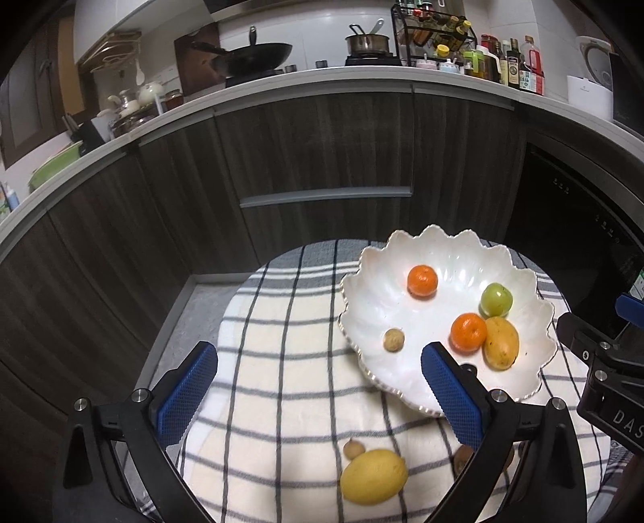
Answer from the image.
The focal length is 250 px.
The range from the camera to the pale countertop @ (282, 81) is 0.513 m.
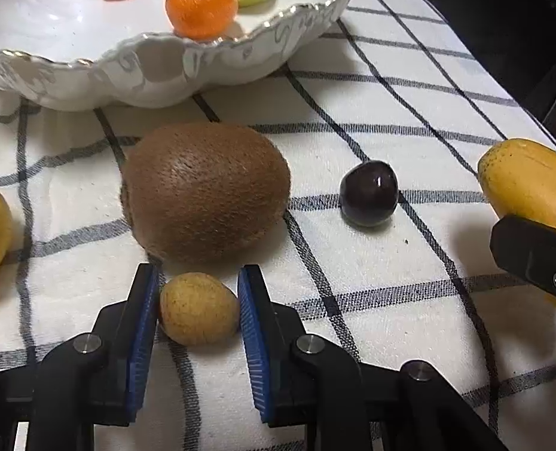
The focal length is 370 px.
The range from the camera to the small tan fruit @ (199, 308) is 0.110 m.
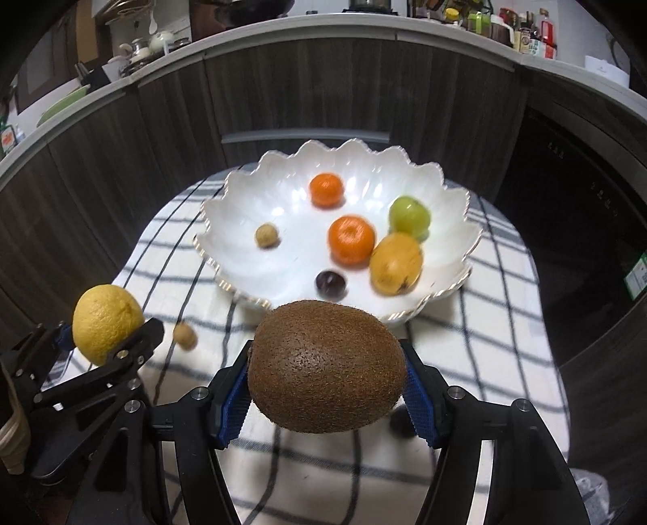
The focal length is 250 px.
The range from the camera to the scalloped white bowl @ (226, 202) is 0.266 m.
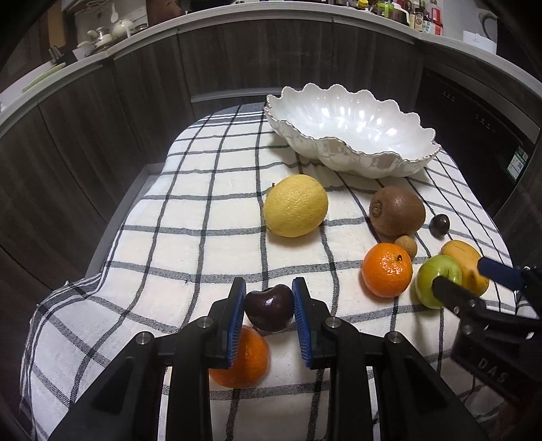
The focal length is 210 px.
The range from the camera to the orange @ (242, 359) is 0.107 m.
